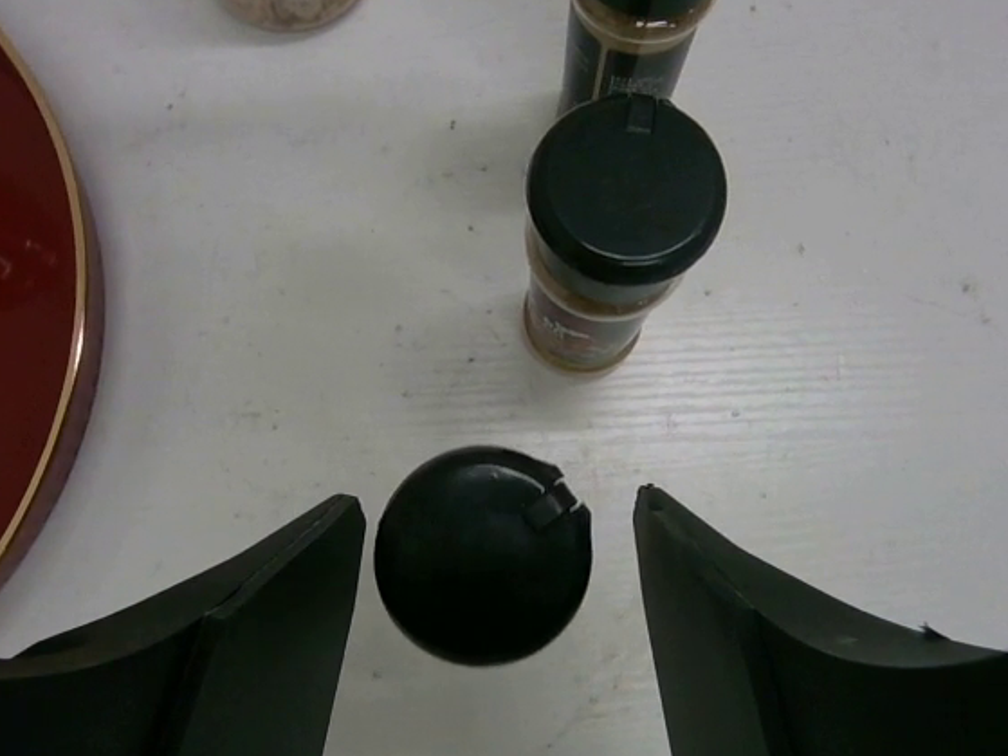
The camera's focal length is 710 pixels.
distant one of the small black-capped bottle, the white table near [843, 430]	white table
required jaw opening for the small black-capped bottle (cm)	4.0
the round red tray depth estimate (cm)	23.5
